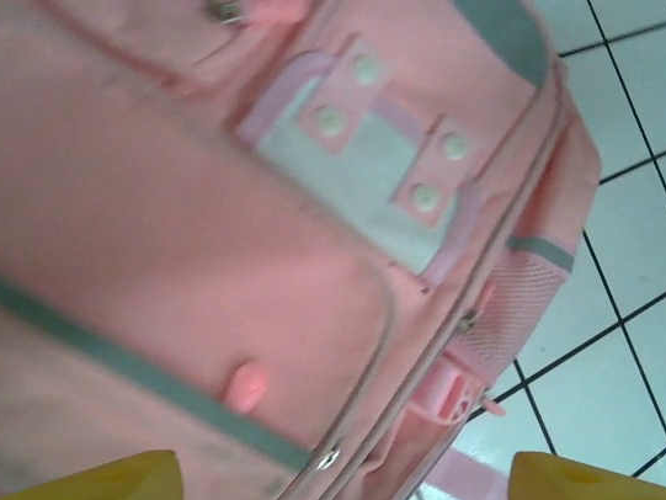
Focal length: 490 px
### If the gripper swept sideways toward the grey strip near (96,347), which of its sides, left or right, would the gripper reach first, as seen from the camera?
right

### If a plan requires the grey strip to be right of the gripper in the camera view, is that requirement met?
no

